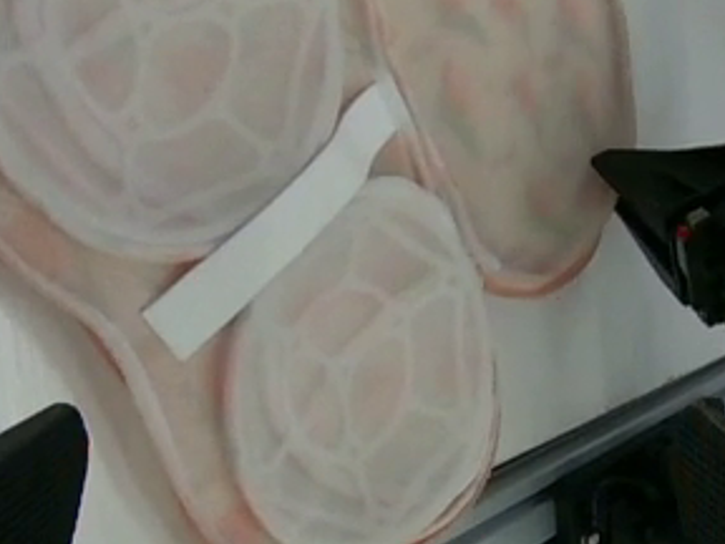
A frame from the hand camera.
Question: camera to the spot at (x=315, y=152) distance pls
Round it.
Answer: 14 in from the camera.

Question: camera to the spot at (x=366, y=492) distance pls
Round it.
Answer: 15 in from the camera.

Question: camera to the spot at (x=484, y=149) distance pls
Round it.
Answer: 18 in from the camera.

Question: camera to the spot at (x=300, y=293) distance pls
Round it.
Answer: 14 in from the camera.

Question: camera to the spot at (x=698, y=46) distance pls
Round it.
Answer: 25 in from the camera.

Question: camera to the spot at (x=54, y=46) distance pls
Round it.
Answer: 11 in from the camera.

